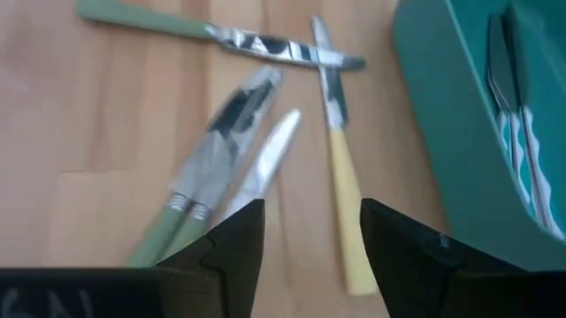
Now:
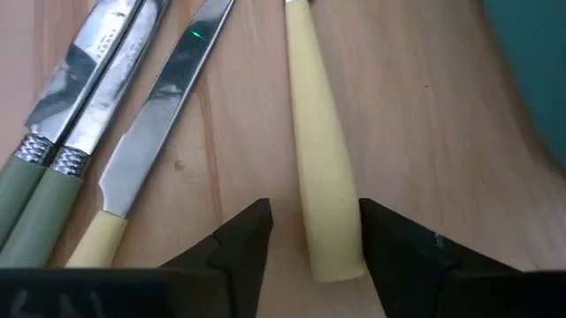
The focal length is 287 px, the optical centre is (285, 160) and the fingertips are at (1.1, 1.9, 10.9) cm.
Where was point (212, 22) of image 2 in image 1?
[285, 139]
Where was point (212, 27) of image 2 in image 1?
[285, 143]
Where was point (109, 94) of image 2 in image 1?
[223, 173]
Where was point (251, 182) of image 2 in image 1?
[306, 236]
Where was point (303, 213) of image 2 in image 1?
[341, 249]
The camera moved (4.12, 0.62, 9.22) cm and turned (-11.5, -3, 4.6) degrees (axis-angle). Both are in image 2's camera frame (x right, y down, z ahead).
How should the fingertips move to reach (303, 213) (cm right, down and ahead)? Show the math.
In image 1: (341, 249)
Lens distortion: small
With the camera's turn undone = (341, 249) rotated by (11.5, 3, -4.6) degrees = (359, 184)
Parallax in x = 359 − 303 = 56 px
Pixels from centre = 359 − 285 = 74 px
Depth = (focal length × move right − pixels from centre × move ahead) / parallax = (287 × 4.12 − 74 × 9.22) / 56 = (1182.44 − 682.28) / 56 = 500.16 / 56 = 8.9 cm
Right of the camera = (x − centre x) × depth / focal length = (303 − 285) × 8.9 / 287 = 0.6 cm
Down from the camera = (y − centre y) × depth / focal length = (213 − 160) × 8.9 / 287 = 1.6 cm
Offset = (right, down, depth) − fingertips = (0.6, 1.6, 8.9) − (1.1, 1.9, 10.9) = (-0.5, -0.3, -2.0) cm
Would the fingertips close on that exact spot? yes
